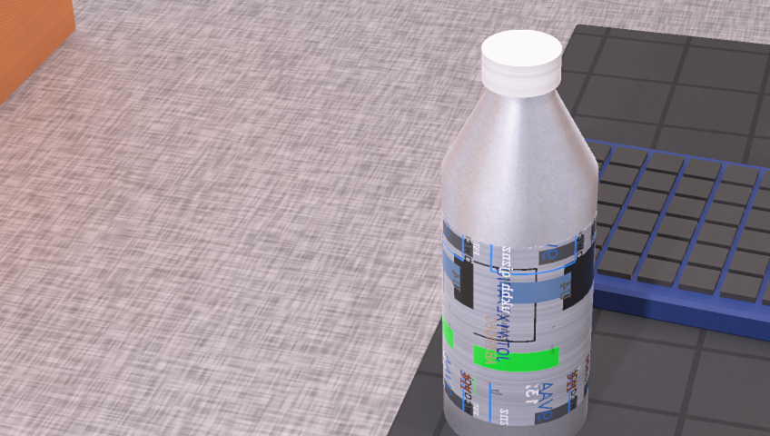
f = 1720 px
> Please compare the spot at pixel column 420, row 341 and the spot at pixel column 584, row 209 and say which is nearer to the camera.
The spot at pixel column 584, row 209
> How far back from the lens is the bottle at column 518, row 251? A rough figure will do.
2 ft
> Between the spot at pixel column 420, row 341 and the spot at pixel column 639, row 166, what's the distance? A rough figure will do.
4 ft
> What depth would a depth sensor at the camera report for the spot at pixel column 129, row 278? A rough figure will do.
7 ft
